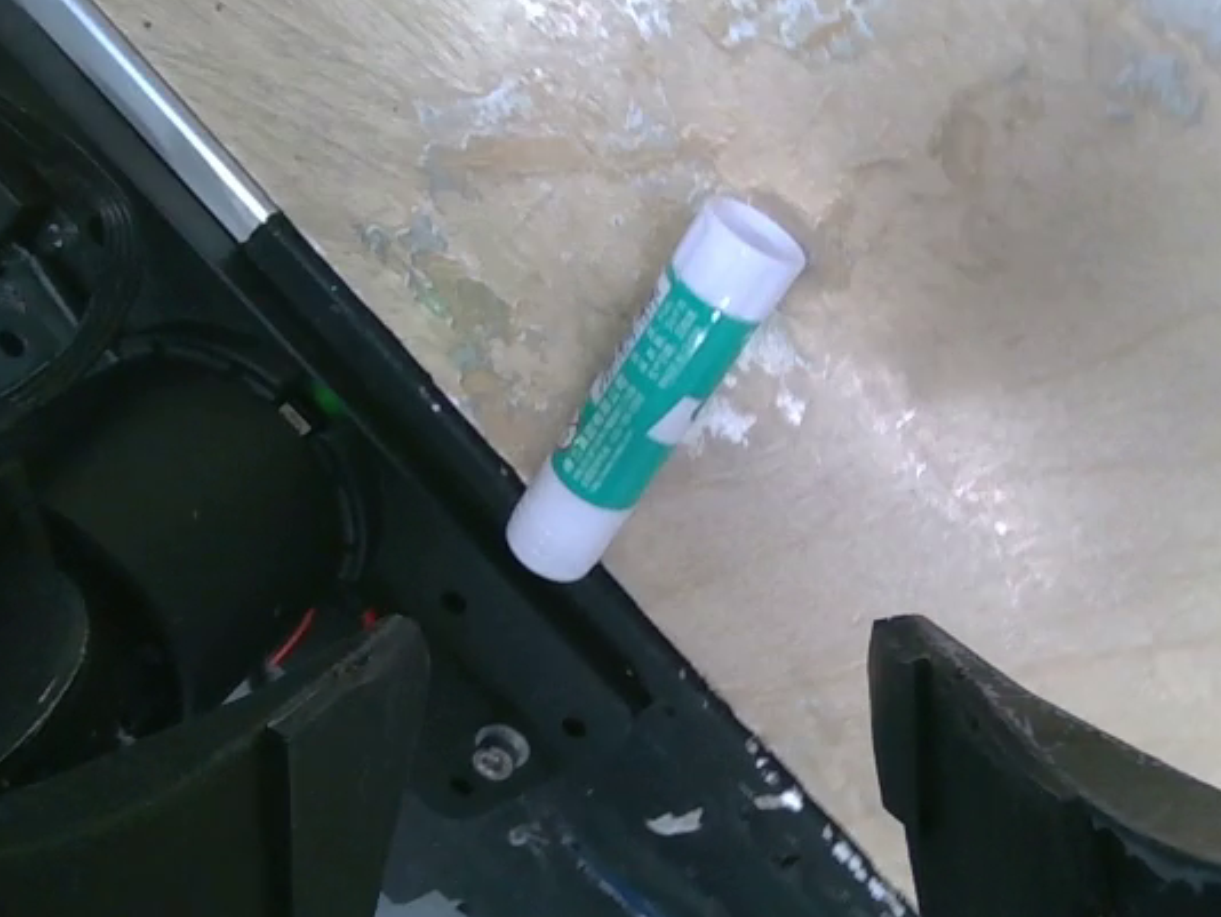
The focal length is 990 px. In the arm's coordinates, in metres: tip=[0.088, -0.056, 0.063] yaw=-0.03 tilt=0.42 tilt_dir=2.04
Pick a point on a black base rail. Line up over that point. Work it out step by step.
Black base rail: pixel (483, 602)
Spot straight below the gripper: (729, 470)
Gap right in the image ≈ -0.054 m
Gap up in the image ≈ -0.037 m
Image right, in the arm's axes = (cos(yaw), sin(yaw)) = (cos(-0.03), sin(-0.03)) = (1.000, -0.030)
Image up, in the arm's axes = (-sin(yaw), cos(yaw)) = (0.030, 1.000)
Move = gap right × image right + gap up × image up = -0.054 × (1.000, -0.030) + (-0.037) × (0.030, 1.000) = (-0.055, -0.035) m
Target = tip + move = (0.088, -0.056) + (-0.055, -0.035) = (0.033, -0.091) m
Length of the move = √((-0.055)² + (-0.035)²) = 0.065 m
Already lined up (within 0.02 m)? 0.065 ≥ 0.02, so no
